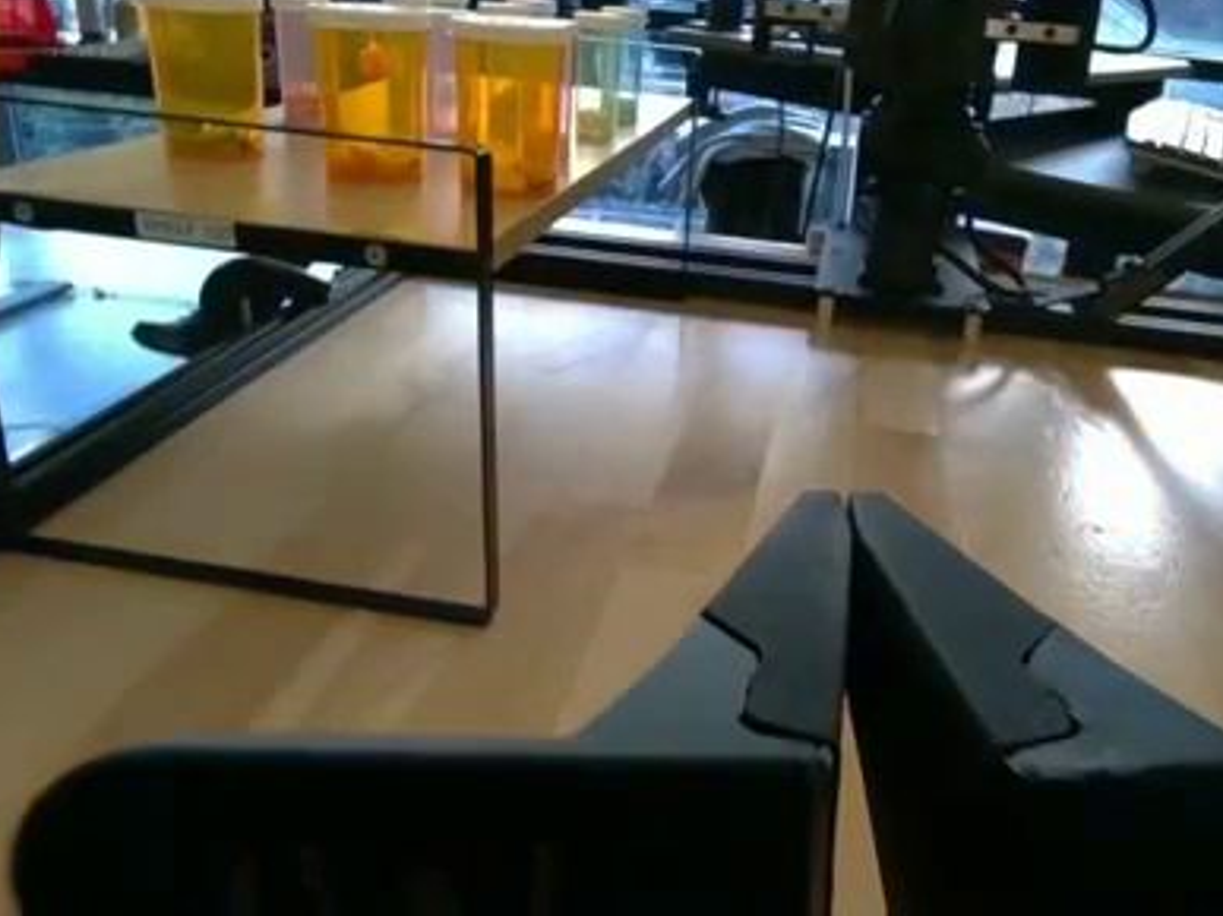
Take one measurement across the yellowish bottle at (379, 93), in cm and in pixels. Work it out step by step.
Actual size ≈ 3.8 cm
Edge pixels: (320, 93), (425, 93)
Size in pixels = 425 − 320 = 105 px
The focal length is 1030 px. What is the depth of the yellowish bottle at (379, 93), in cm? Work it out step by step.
Distance from the camera = focal length × actual size ÷ size in pixels = 1030 × 3.8 ÷ 105 = 37.3 cm
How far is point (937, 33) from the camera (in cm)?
53.7
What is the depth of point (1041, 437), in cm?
57.8
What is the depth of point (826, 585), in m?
0.08
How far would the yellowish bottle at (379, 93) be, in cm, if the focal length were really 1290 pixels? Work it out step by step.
Distance from the camera = focal length × actual size ÷ size in pixels = 1290 × 3.8 ÷ 105 = 46.7 cm
